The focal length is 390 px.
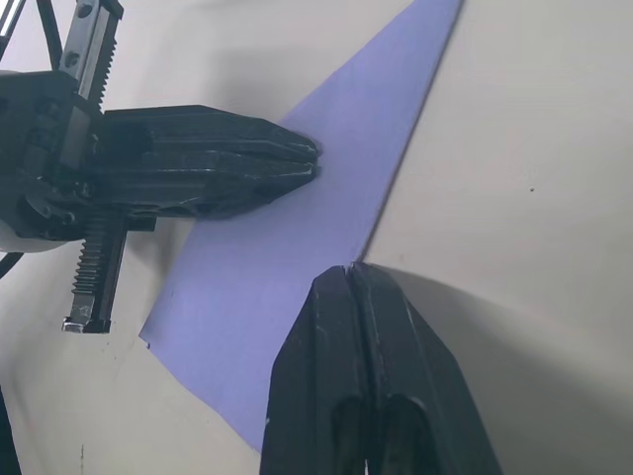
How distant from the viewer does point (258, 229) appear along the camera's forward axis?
0.413 feet

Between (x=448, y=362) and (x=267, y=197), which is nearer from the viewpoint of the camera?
(x=448, y=362)

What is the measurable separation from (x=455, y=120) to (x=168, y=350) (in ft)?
0.40

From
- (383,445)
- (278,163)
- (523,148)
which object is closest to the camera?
(383,445)

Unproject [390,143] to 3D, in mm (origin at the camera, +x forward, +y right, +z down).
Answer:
(105, 20, -25)

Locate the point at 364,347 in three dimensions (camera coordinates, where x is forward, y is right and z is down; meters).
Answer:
(0.066, 0.008, 0.019)

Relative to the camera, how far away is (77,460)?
0.16 metres

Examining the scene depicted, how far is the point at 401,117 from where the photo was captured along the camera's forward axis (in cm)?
10.6

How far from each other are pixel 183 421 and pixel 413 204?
0.10 meters

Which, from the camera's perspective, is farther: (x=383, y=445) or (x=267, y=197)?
(x=267, y=197)

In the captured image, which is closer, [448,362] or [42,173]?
[448,362]

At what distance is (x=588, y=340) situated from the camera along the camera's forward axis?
0.240 ft

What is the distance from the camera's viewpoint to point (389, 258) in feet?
0.32

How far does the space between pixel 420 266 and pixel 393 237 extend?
1.0 cm

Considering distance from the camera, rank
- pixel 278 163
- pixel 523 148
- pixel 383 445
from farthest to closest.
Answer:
1. pixel 278 163
2. pixel 523 148
3. pixel 383 445

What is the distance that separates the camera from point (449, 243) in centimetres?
9.1

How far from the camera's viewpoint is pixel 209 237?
0.14 m

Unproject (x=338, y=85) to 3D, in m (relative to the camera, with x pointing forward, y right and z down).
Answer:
(0.123, 0.007, -0.047)

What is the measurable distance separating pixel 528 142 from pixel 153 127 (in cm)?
10.4

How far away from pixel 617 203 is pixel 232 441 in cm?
11.1

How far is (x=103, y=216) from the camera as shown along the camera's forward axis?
0.419 feet

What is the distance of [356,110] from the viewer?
0.12m

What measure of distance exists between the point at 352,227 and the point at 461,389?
0.175ft
